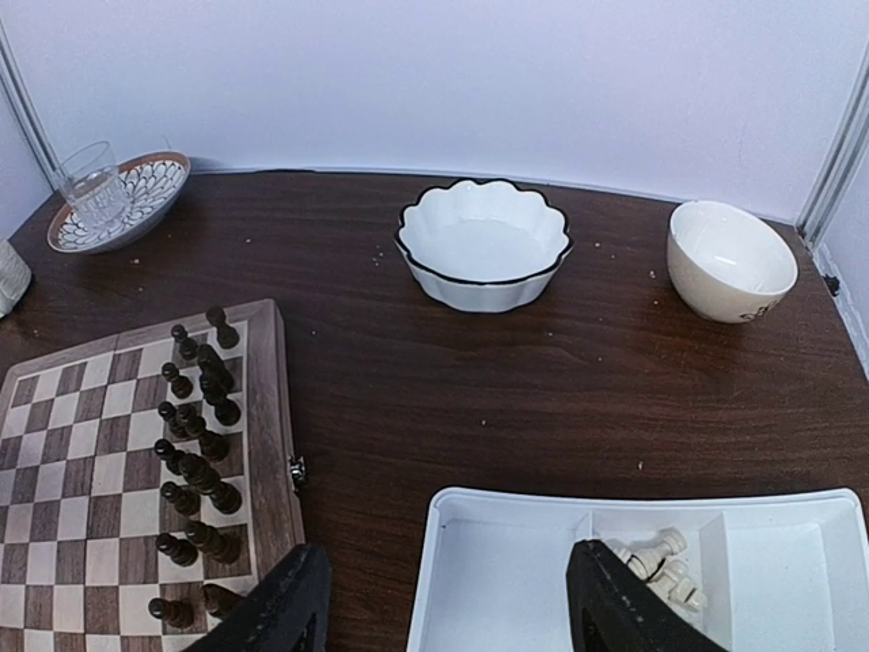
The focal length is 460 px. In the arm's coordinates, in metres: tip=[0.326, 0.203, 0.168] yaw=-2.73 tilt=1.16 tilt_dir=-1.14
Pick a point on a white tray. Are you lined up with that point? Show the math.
White tray: at (777, 563)
Where the gripper would land if lowered straight down: (463, 627)
Offset right in the image ≈ 0.199 m
Offset up in the image ≈ 0.007 m
Image right, in the arm's axes = (cos(yaw), sin(yaw)) = (cos(-2.73), sin(-2.73)) = (-0.916, -0.400)
Image up, in the arm's axes = (-sin(yaw), cos(yaw)) = (0.400, -0.916)
Move = offset right × image right + offset up × image up = 0.199 × (-0.916, -0.400) + 0.007 × (0.400, -0.916) = (-0.179, -0.086) m
New position = tip + move = (0.326, 0.203) + (-0.179, -0.086) = (0.147, 0.117) m
Length of the move = √((-0.179)² + (-0.086)²) = 0.199 m
Lined up (within 0.02 m)? 0.199 ≥ 0.02, so no
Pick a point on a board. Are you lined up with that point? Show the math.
Board: at (86, 512)
Where the gripper would land if lowered straight down: (463, 627)
Offset right in the image ≈ -0.239 m
Offset up in the image ≈ 0.037 m
Image right, in the arm's axes = (cos(yaw), sin(yaw)) = (cos(-2.73), sin(-2.73)) = (-0.916, -0.400)
Image up, in the arm's axes = (-sin(yaw), cos(yaw)) = (0.400, -0.916)
Move = offset right × image right + offset up × image up = -0.239 × (-0.916, -0.400) + 0.037 × (0.400, -0.916) = (0.234, 0.062) m
New position = tip + move = (0.326, 0.203) + (0.234, 0.062) = (0.560, 0.265) m
Length of the move = √(0.234² + 0.062²) = 0.242 m
Lined up (within 0.02 m)? 0.242 ≥ 0.02, so no
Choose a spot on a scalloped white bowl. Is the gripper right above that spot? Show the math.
Scalloped white bowl: at (484, 245)
Where the gripper would land if lowered straight down: (463, 627)
Offset right in the image ≈ 0.028 m
Offset up in the image ≈ 0.297 m
Image right, in the arm's axes = (cos(yaw), sin(yaw)) = (cos(-2.73), sin(-2.73)) = (-0.916, -0.400)
Image up, in the arm's axes = (-sin(yaw), cos(yaw)) = (0.400, -0.916)
Move = offset right × image right + offset up × image up = 0.028 × (-0.916, -0.400) + 0.297 × (0.400, -0.916) = (0.093, -0.283) m
New position = tip + move = (0.326, 0.203) + (0.093, -0.283) = (0.419, -0.080) m
Length of the move = √(0.093² + (-0.283)²) = 0.298 m
Lined up (within 0.02 m)? 0.298 ≥ 0.02, so no
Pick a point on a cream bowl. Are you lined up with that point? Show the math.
Cream bowl: at (731, 265)
Where the gripper would land if lowered straight down: (463, 627)
Offset right in the image ≈ 0.252 m
Offset up in the image ≈ 0.254 m
Image right, in the arm's axes = (cos(yaw), sin(yaw)) = (cos(-2.73), sin(-2.73)) = (-0.916, -0.400)
Image up, in the arm's axes = (-sin(yaw), cos(yaw)) = (0.400, -0.916)
Move = offset right × image right + offset up × image up = 0.252 × (-0.916, -0.400) + 0.254 × (0.400, -0.916) = (-0.129, -0.333) m
New position = tip + move = (0.326, 0.203) + (-0.129, -0.333) = (0.197, -0.130) m
Length of the move = √((-0.129)² + (-0.333)²) = 0.357 m
Lined up (within 0.02 m)? 0.357 ≥ 0.02, so no
